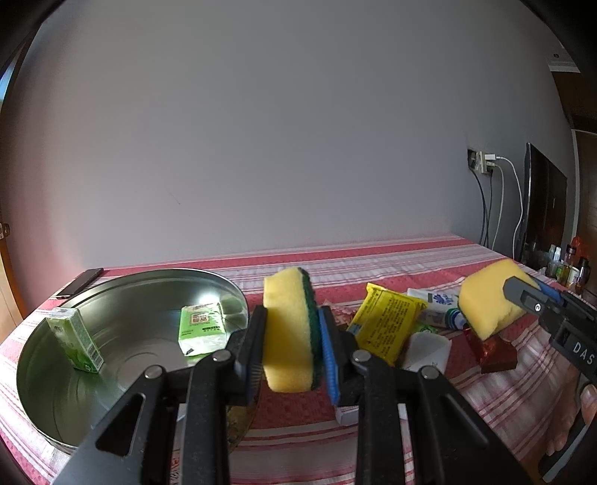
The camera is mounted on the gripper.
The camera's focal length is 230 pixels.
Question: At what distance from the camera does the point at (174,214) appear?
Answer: 478 millimetres, roughly.

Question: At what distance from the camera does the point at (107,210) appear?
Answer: 436 millimetres, roughly.

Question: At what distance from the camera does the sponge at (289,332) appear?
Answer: 106 millimetres, roughly.

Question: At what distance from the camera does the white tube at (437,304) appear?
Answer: 228 millimetres, roughly.

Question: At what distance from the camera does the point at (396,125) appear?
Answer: 497 millimetres, roughly.

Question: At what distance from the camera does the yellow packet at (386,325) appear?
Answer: 169 millimetres, roughly.

